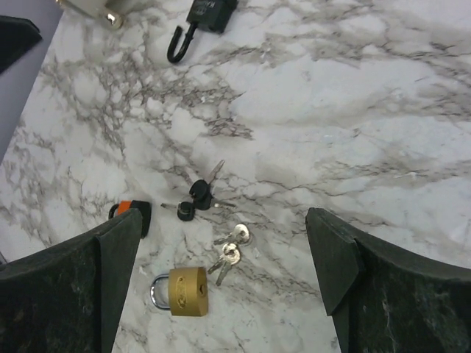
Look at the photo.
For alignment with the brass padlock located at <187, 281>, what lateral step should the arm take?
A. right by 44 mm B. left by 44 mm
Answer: B. left by 44 mm
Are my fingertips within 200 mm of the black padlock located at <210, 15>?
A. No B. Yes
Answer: A. No
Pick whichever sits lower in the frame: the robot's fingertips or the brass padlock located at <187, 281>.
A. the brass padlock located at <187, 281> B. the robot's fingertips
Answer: A. the brass padlock located at <187, 281>
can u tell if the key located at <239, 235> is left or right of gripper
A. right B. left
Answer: A. right
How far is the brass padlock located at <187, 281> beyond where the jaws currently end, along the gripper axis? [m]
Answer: 0.027 m
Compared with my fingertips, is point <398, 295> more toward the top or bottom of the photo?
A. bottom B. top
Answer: A. bottom
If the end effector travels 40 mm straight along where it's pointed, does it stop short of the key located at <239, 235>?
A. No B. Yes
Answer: B. Yes
